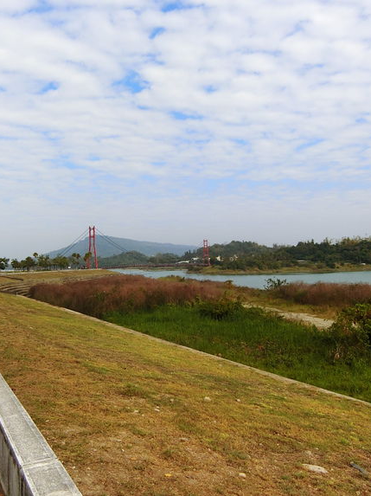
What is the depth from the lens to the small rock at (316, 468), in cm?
475.0
